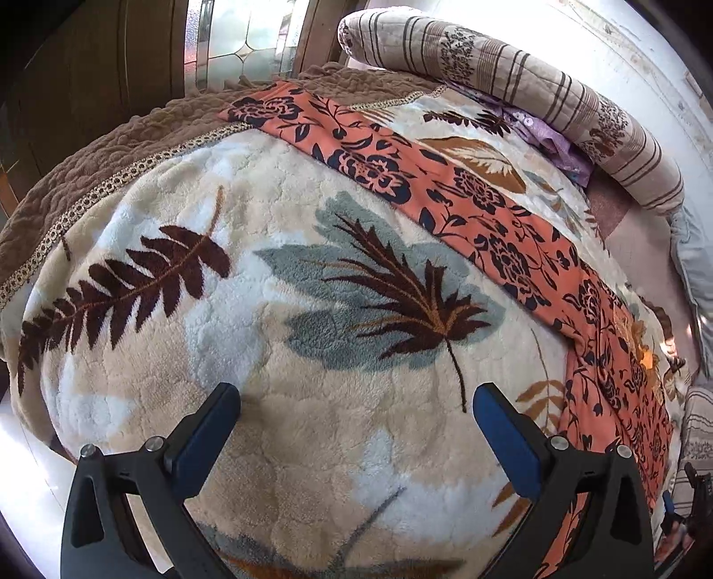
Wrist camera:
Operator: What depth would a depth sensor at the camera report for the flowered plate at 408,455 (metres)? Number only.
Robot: Flowered plate not found
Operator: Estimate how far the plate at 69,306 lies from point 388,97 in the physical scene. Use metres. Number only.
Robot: No plate in view
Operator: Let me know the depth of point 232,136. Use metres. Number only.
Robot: 0.185
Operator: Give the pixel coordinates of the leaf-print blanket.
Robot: 276,401
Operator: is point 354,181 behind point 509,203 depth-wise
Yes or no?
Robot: No
